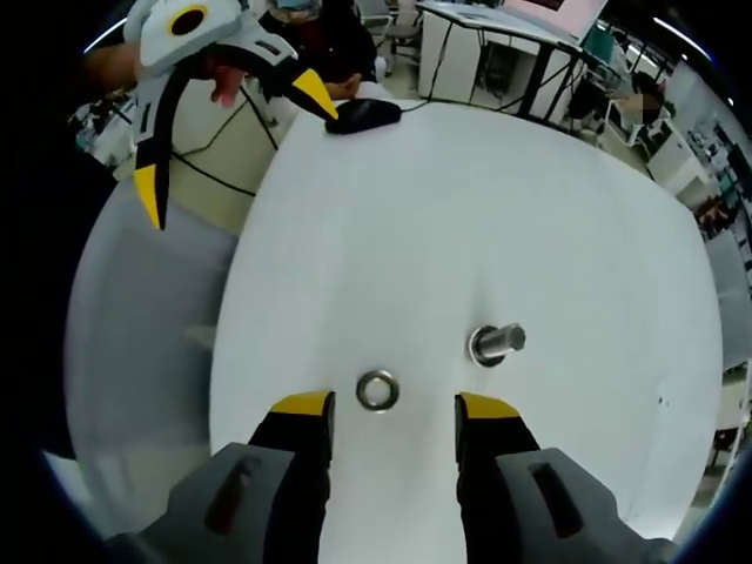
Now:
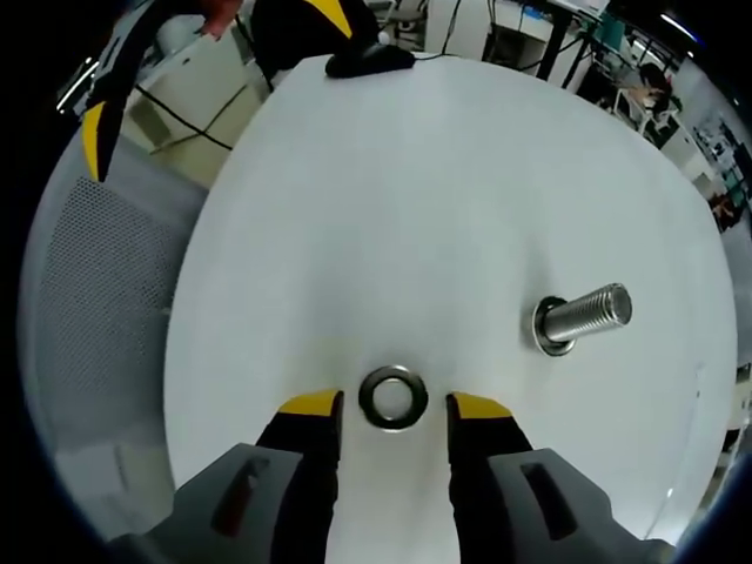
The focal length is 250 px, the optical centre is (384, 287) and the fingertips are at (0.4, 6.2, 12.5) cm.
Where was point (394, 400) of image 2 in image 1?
[377, 391]
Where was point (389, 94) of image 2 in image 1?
[378, 148]
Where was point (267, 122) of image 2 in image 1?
[280, 176]
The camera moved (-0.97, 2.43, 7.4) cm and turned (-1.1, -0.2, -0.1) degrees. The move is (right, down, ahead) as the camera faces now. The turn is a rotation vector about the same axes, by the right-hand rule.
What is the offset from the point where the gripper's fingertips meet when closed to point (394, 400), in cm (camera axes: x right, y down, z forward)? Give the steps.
Match in image 1: (377, 391)
Lens distortion: too large to triangulate
Depth ≈ 11.9 cm
Right of the camera ≈ 0.5 cm
Down from the camera ≈ 5.8 cm
From the fingertips = (right, down, depth) − fingertips = (0.5, 5.8, 11.9) − (0.4, 6.2, 12.5) = (0.1, -0.4, -0.6) cm
Would the fingertips close on that exact spot? yes
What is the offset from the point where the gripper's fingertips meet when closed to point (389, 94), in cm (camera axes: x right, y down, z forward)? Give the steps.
Match in image 1: (378, 148)
Lens distortion: too large to triangulate
Depth ≈ 19.6 cm
Right of the camera ≈ 0.5 cm
Down from the camera ≈ -19.4 cm
From the fingertips = (right, down, depth) − fingertips = (0.5, -19.4, 19.6) − (0.4, 6.2, 12.5) = (0.1, -25.6, 7.1) cm
Would the fingertips close on that exact spot? no
